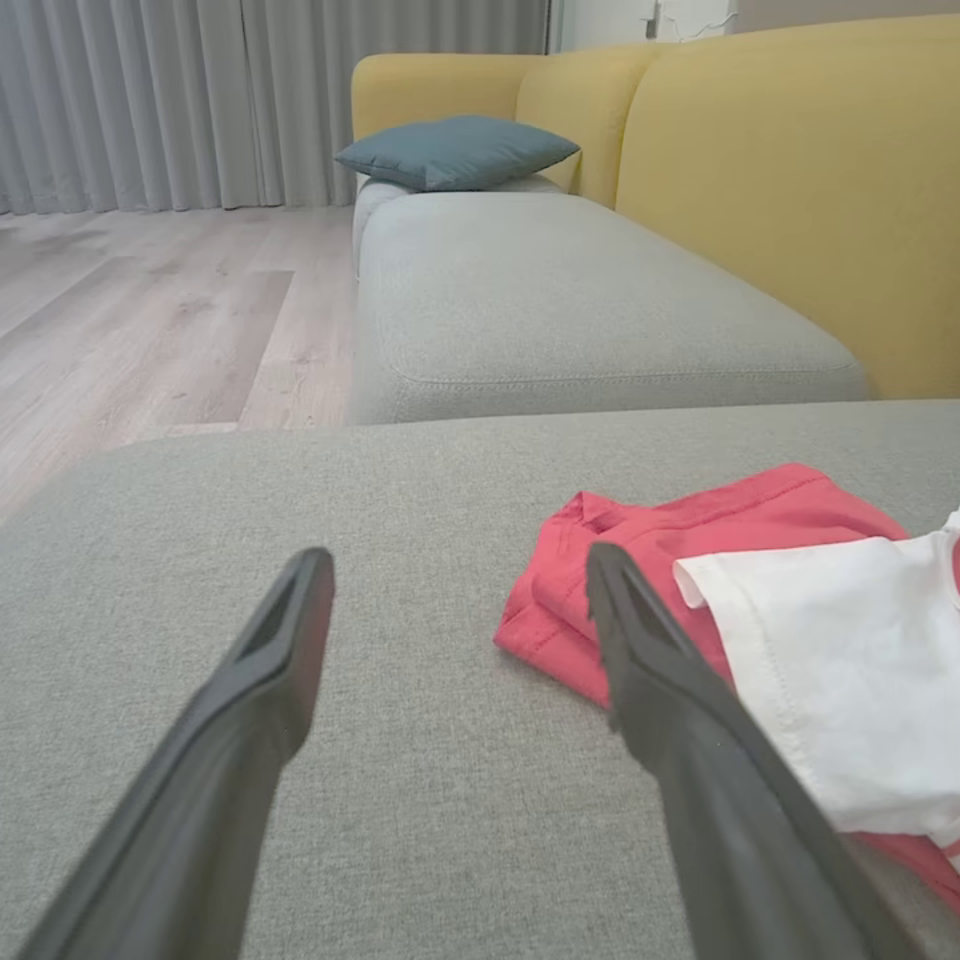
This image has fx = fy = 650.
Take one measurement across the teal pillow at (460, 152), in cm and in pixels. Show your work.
True size: about 64.4 cm
Edges: (336, 157), (576, 149)
Size in pixels = sqrt((576 - 336)^2 + (157 - 149)^2) = 240 px
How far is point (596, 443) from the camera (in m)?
0.45
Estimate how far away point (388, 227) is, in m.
1.23
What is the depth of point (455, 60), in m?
2.52
